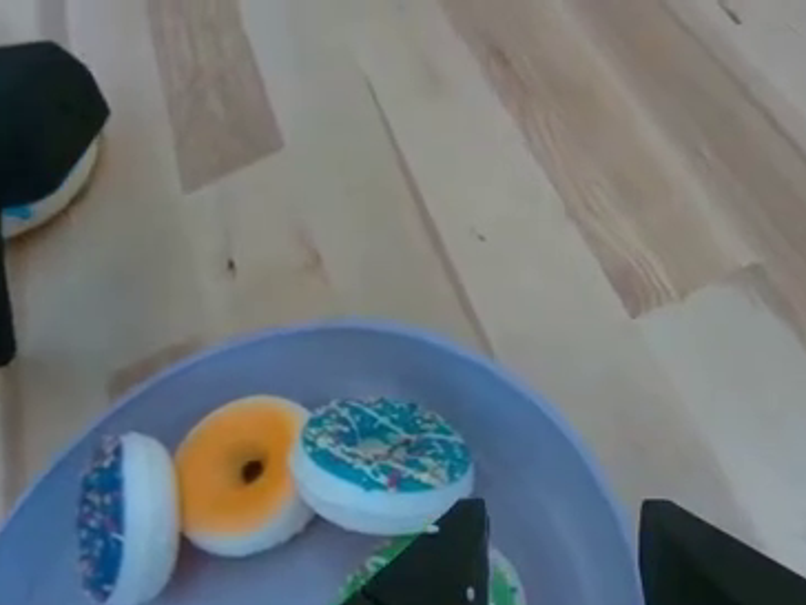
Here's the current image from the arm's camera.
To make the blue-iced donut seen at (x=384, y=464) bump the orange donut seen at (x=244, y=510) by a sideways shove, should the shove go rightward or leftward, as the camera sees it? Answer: leftward
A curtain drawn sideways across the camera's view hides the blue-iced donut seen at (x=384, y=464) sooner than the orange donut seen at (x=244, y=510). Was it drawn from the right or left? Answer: right
